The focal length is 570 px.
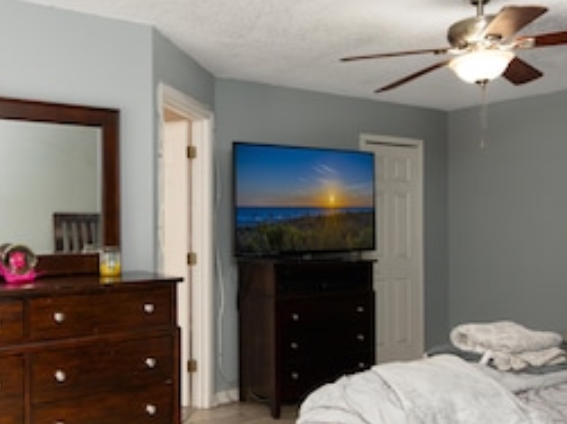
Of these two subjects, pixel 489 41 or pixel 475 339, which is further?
pixel 475 339

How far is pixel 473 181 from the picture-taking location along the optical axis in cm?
552

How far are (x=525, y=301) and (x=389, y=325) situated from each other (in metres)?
1.12

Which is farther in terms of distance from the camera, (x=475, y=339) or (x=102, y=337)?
(x=475, y=339)

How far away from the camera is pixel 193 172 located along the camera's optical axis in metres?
3.96

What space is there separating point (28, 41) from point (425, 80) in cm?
290

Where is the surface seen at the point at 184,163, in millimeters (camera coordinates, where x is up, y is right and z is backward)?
(341, -729, -3990)

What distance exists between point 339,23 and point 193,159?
1369 millimetres

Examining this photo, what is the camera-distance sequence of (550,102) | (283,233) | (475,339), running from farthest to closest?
(550,102) > (283,233) > (475,339)

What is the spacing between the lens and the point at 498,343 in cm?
306

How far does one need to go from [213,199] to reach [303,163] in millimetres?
764

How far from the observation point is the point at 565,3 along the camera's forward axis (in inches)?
117

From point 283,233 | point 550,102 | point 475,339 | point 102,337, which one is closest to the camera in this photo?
point 102,337

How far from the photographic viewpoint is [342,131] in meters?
4.91

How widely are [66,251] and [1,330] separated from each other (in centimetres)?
65

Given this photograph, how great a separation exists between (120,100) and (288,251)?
72.0 inches

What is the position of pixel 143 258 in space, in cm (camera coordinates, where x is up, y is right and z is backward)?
(-25, -77, -298)

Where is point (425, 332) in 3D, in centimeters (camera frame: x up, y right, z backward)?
(-110, 123, -543)

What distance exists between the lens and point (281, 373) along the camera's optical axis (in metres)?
3.90

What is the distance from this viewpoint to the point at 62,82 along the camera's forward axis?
2687 millimetres

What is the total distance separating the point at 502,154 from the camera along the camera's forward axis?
5292 millimetres

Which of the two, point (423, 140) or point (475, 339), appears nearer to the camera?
point (475, 339)

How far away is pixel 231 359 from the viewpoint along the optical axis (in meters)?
4.17
